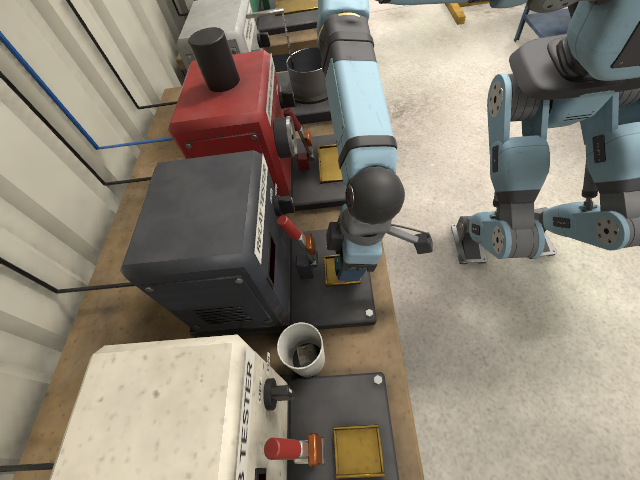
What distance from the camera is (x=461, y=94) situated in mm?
2279

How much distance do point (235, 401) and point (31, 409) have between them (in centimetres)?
52.2

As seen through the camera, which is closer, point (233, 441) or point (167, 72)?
point (233, 441)

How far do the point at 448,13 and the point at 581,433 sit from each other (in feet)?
10.500

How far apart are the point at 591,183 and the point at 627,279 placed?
58.4cm

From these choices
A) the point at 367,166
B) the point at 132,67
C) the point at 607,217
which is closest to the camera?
the point at 367,166

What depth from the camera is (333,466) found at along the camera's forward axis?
0.447 m

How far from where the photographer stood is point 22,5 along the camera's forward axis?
26.10 inches

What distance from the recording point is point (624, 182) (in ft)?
3.329

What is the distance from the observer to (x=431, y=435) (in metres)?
1.213

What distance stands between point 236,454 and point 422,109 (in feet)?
7.726

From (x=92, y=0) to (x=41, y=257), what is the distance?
2.278 ft

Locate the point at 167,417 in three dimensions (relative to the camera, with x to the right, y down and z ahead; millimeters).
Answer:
(-136, 158, 296)

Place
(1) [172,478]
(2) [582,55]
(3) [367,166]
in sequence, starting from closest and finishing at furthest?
(1) [172,478], (3) [367,166], (2) [582,55]

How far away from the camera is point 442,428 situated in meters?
1.221

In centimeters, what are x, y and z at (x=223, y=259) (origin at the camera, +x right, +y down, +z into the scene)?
(-11.2, 2.3, 38.8)

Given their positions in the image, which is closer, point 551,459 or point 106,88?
point 106,88

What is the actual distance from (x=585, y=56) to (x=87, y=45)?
1.130 meters

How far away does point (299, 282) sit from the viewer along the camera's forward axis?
1.997ft

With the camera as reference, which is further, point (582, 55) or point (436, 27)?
point (436, 27)

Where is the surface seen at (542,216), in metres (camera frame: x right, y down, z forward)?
(0.947, -0.100, 1.418)

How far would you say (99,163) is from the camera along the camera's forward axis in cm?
80.5

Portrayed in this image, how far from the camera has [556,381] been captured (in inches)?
49.55
